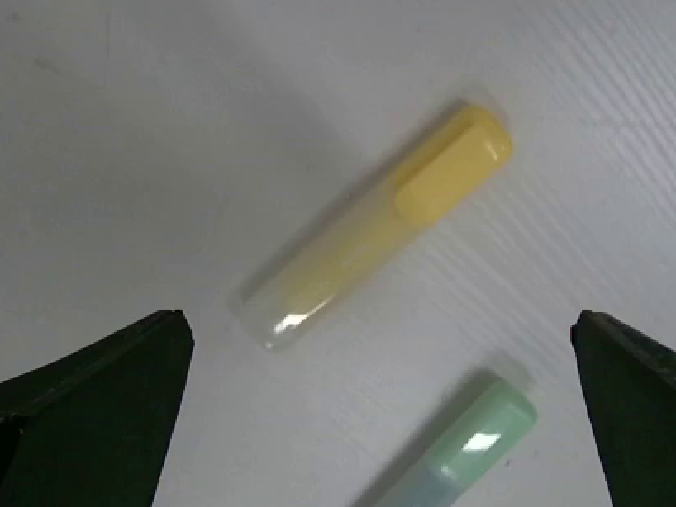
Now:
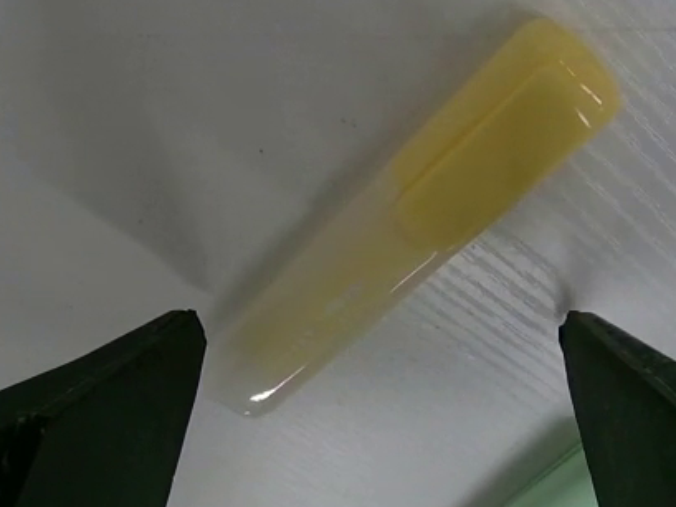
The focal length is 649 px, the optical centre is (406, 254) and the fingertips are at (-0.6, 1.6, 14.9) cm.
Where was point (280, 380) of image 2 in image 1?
[302, 315]
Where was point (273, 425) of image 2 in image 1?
[284, 362]
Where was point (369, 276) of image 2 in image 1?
[373, 242]
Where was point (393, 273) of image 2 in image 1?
[388, 241]
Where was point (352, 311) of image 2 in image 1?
[360, 264]
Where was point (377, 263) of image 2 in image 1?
[379, 233]
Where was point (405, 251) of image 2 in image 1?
[398, 226]
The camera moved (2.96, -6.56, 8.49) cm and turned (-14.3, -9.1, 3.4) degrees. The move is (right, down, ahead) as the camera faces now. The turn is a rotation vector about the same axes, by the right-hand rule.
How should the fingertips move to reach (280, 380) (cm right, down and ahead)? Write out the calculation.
Match in image 1: (302, 315)
Lens distortion: small
With the camera's turn undone = (302, 315) rotated by (14.3, 9.1, -3.4) degrees = (405, 155)
Disparity in y = 155 - 380 = -225 px
Pixels from centre = 155 - 254 = -99 px
Depth = (focal length · move down - pixels from centre · move ahead) / disparity = (649 · (-6.56) - (-99) · 8.49) / (-225) = (-4257.44 - (-840.51)) / (-225) = -3416.93 / (-225) = 15.2 cm
Right of the camera = (x - centre x) · depth / focal length = (280 - 406) · 15.2 / 649 = -3.0 cm
Down from the camera = (y - centre y) · depth / focal length = (380 - 254) · 15.2 / 649 = 3.0 cm
Offset = (right, down, depth) - fingertips = (-3.0, 3.0, 15.2) - (-0.6, 1.6, 14.9) = (-2.4, 1.4, 0.3) cm
Would the fingertips close on that exact spot? maybe
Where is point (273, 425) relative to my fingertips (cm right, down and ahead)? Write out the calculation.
Match in image 1: (284, 362)
Lens distortion: small
With the camera's turn undone = (284, 362) rotated by (14.3, 9.1, -3.4) degrees = (391, 202)
Disparity in y = 202 - 425 = -223 px
Pixels from centre = 202 - 254 = -52 px
Depth = (focal length · move down - pixels from centre · move ahead) / disparity = (649 · (-6.56) - (-52) · 8.49) / (-223) = (-4257.44 - (-441.48)) / (-223) = -3815.96 / (-223) = 17.1 cm
Right of the camera = (x - centre x) · depth / focal length = (273 - 406) · 17.1 / 649 = -3.5 cm
Down from the camera = (y - centre y) · depth / focal length = (425 - 254) · 17.1 / 649 = 4.5 cm
Offset = (right, down, depth) - fingertips = (-3.5, 4.5, 17.1) - (-0.6, 1.6, 14.9) = (-2.9, 2.9, 2.2) cm
Would the fingertips close on that exact spot? no
